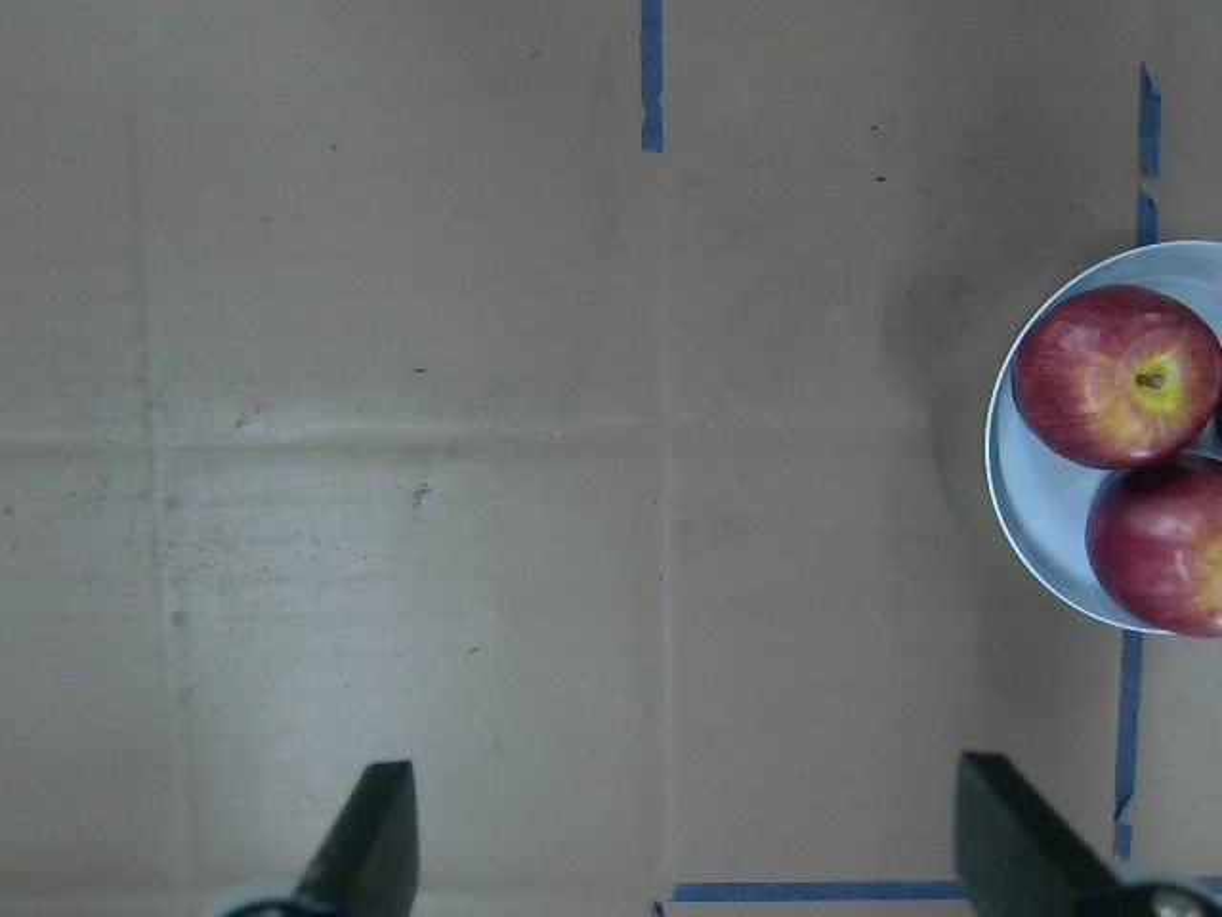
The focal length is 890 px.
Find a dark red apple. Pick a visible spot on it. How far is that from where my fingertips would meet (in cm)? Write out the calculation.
Where the fingertips would meet: pixel (680, 780), depth: about 16.0 cm
Dark red apple: pixel (1117, 371), depth: about 35.9 cm
Forward = object depth - fingertip depth = 35.9 - 16.0 = 19.9 cm
Right of the fingertips: about 19.3 cm
Down from the fingertips: about -9.4 cm
Straight-line distance = sqrt(forward^2 + right^2 + down^2) = sqrt(19.9^2 + 19.3^2 + (-9.4)^2) = 29.3 cm
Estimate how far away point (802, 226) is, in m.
0.425
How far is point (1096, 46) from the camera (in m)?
0.415
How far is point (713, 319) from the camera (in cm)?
43.0
